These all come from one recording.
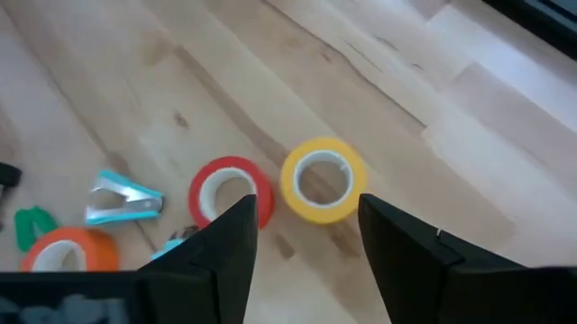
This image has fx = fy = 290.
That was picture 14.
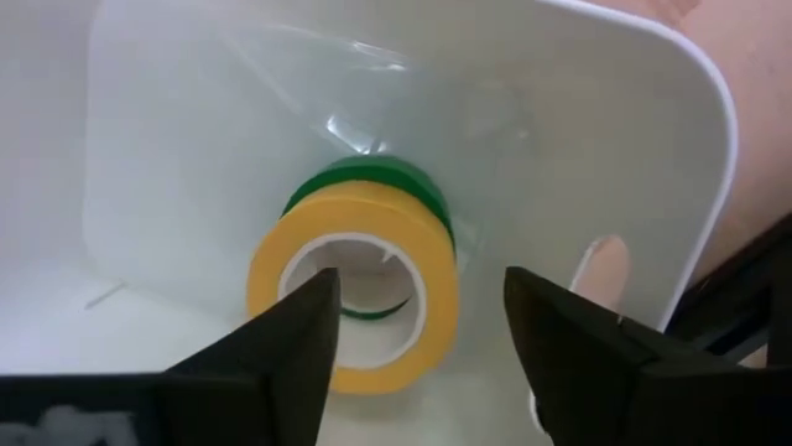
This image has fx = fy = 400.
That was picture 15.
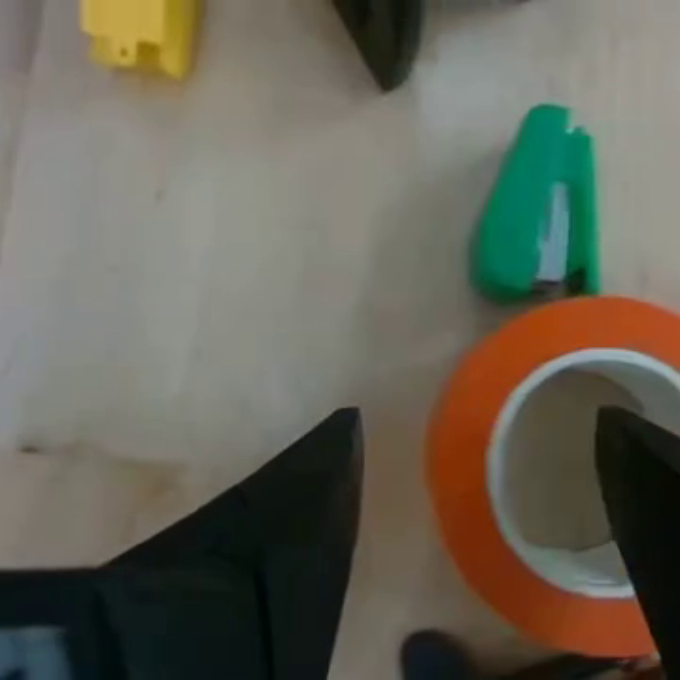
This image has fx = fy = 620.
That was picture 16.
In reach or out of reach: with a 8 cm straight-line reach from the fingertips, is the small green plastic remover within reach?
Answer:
Yes.
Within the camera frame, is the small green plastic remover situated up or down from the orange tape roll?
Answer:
up
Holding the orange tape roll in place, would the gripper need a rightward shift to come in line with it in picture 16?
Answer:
Yes.
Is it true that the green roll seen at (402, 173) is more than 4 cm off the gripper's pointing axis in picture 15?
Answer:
No.
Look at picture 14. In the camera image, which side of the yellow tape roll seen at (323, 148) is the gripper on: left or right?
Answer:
left
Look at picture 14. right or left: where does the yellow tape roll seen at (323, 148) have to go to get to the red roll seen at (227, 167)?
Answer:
left
